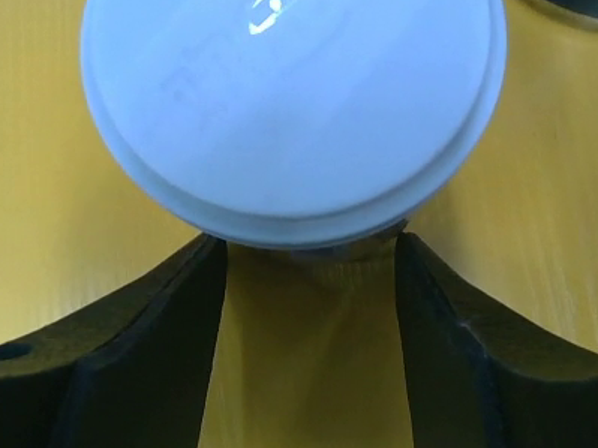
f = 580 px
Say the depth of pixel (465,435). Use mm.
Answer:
Approximately 74 mm
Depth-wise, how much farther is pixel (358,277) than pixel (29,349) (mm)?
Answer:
Approximately 72 mm
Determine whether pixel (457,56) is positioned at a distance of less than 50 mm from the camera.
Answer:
No
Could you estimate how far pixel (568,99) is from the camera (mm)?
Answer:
Approximately 154 mm
